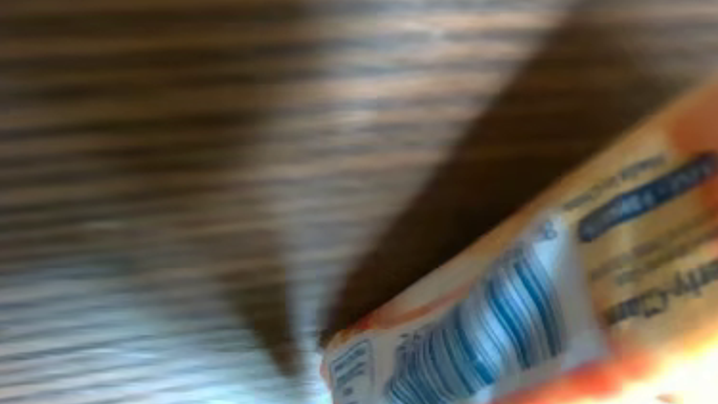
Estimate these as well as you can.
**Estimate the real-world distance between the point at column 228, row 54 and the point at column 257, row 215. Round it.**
Roughly 2 cm.

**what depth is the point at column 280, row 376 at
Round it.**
Roughly 10 cm.

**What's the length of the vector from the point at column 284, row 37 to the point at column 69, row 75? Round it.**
Roughly 2 cm.

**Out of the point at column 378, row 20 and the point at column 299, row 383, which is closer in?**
The point at column 378, row 20.

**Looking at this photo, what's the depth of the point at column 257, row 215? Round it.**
Roughly 8 cm.

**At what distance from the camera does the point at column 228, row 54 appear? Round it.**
Roughly 7 cm.

